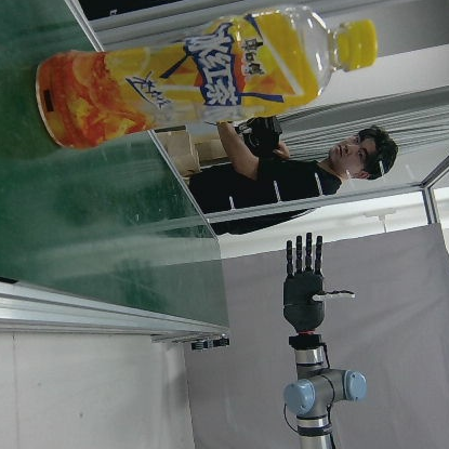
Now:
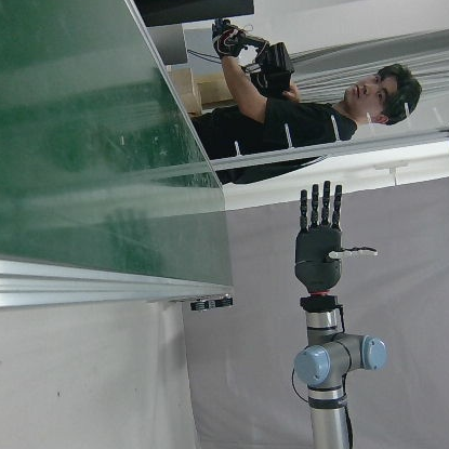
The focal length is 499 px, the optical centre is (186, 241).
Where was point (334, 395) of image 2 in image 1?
[320, 423]
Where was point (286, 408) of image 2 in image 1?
[282, 443]
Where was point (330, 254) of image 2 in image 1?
[313, 297]
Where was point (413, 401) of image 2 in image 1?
[400, 434]
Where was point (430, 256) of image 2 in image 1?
[408, 298]
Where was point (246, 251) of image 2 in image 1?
[241, 295]
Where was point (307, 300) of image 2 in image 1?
[295, 338]
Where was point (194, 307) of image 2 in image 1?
[194, 347]
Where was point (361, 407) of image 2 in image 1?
[352, 441]
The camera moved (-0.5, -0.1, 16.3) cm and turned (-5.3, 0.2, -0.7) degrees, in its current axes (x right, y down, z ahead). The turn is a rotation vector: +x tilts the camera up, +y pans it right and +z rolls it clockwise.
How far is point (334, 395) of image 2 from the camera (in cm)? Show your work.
In image 1: (320, 423)
Lens distortion: small
With the camera's turn undone = (320, 423) rotated by (5.3, -0.2, 0.7) degrees = (312, 374)
Parallax in x = 312 - 334 = -22 px
Pixels from centre = 312 - 186 = 126 px
Depth = (focal length * move right - pixels from centre * move ahead) / parallax = (499 * (-0.5) - 126 * 16.3) / (-22) = (-249.5 - 2053.8) / (-22) = -2303.3 / (-22) = 104.7 cm
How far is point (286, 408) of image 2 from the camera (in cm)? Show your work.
In image 1: (282, 443)
Lens distortion: small
With the camera's turn undone = (282, 443) rotated by (5.3, -0.2, 0.7) degrees = (275, 392)
Parallax in y = 392 - 408 = -16 px
Pixels from centre = 392 - 241 = 151 px
Depth = (focal length * move down - pixels from centre * move ahead) / parallax = (499 * (-0.1) - 151 * 16.3) / (-16) = (-49.9 - 2461.3) / (-16) = -2511.2 / (-16) = 156.9 cm
